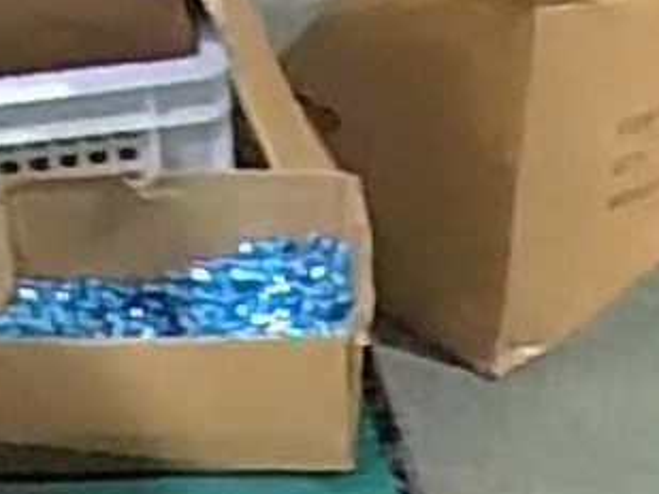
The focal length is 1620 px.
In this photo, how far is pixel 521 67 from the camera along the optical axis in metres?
1.306

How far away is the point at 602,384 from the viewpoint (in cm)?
148.0

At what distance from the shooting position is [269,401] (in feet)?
1.608

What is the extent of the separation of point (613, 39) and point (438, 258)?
0.930ft

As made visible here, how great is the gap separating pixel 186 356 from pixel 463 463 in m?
0.951

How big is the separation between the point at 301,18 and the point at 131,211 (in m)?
0.713

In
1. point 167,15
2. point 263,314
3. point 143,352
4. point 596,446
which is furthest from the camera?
point 596,446

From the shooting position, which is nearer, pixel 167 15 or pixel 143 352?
pixel 143 352

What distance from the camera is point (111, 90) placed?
880mm

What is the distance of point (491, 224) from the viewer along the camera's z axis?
144.5 cm

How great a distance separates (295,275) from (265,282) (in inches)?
0.41

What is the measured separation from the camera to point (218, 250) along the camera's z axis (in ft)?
1.829

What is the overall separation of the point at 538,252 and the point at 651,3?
0.804 ft

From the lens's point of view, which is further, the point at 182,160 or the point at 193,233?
the point at 182,160

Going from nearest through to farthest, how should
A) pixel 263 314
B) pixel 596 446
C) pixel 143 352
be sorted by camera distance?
pixel 143 352, pixel 263 314, pixel 596 446

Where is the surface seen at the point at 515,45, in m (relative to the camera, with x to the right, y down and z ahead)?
(0.147, -0.159, 1.283)

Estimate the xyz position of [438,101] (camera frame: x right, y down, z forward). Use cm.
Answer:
(8.9, -12.0, 133.3)

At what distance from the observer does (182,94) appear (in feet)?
2.919

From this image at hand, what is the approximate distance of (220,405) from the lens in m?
0.489

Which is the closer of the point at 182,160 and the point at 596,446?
the point at 182,160

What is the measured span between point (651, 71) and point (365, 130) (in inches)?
9.46

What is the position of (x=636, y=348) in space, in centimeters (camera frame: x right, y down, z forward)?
(28.7, 9.5, 151.0)

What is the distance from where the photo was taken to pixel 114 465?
0.497 m
